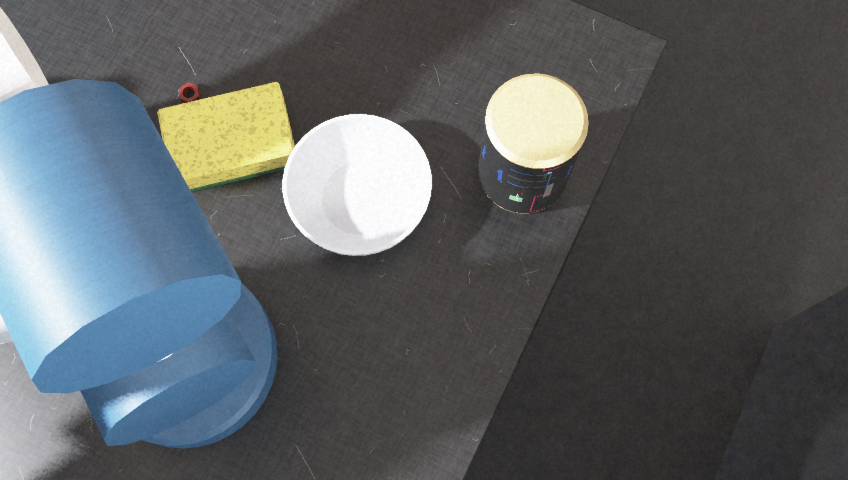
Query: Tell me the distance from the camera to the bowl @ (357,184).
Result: 0.760m.
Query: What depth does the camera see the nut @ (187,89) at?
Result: 0.785m.
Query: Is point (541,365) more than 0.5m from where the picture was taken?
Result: Yes.
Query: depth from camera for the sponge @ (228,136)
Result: 0.744m.
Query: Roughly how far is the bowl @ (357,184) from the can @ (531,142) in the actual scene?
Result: 0.169m.
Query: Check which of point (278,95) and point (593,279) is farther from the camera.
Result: Point (593,279).
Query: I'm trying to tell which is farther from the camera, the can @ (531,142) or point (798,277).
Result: Point (798,277).
